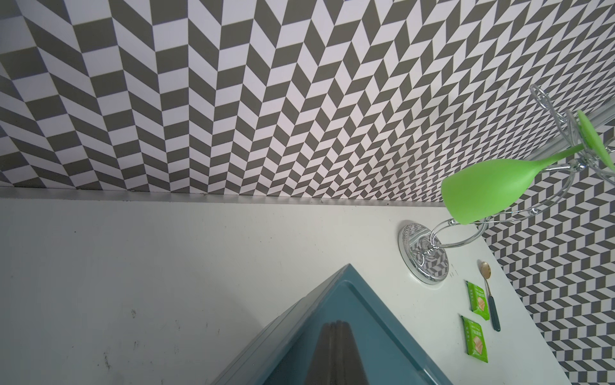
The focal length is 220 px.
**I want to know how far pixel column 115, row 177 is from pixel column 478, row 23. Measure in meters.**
0.513 m

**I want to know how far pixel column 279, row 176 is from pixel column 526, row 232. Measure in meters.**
0.821 m

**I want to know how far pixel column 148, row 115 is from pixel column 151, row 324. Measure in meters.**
0.225 m

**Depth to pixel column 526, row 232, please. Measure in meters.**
0.704 m

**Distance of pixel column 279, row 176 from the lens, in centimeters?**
39.2 cm

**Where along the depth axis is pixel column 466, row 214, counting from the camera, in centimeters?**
34.6 cm

